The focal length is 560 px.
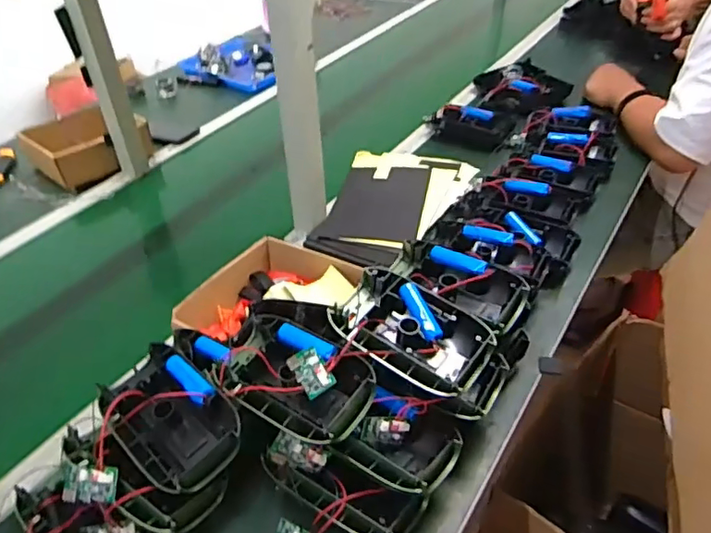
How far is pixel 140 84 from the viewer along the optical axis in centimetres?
145.1

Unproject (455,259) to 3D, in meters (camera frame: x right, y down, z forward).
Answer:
(0.114, -0.008, 0.660)

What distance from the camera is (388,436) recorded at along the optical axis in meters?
0.537

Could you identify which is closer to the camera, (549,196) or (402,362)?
(402,362)

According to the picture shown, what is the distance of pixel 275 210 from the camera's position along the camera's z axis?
3.693 ft

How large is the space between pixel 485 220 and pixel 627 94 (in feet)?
1.674

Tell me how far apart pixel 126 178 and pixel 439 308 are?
777 millimetres

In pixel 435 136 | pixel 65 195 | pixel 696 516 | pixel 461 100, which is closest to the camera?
pixel 696 516

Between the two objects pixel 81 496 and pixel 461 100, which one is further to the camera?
pixel 461 100

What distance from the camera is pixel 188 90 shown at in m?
1.464

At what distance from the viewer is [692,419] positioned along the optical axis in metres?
0.615

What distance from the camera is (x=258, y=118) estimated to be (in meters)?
1.248

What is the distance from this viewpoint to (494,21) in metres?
2.267

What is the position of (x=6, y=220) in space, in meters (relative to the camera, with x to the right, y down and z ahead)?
(-0.669, -0.089, 1.044)

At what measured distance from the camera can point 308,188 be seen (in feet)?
2.886

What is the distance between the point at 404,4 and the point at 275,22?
1380 millimetres

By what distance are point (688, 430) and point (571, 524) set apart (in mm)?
774

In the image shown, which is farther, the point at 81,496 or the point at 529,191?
the point at 529,191

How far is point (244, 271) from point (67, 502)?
374 mm

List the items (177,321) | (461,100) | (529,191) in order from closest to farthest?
1. (177,321)
2. (529,191)
3. (461,100)

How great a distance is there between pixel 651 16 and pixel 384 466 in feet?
4.152

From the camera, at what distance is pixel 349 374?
51.9 cm

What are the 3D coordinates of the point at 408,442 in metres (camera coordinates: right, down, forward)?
(0.051, 0.174, 0.547)
